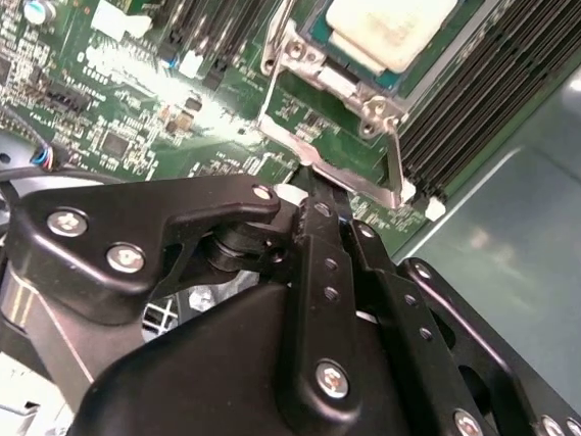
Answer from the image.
Out of the point at 548,410 and the point at 368,82, closest to the camera is the point at 548,410.
By my estimate, the thin metal rod at 397,162 is 7.6 in from the camera.
The range from the camera to the cpu cover at 322,69 is 6.9 in.
Checking the point at 116,151 against the point at 552,276, the farther from the camera turns out to be the point at 116,151.
The estimated depth of the point at 25,416 from the camera is 7.1 in.
The camera is separated from the point at 490,254 by 7.2 in.
From the viewpoint of this photo, the point at 335,122 is 7.6 in away.
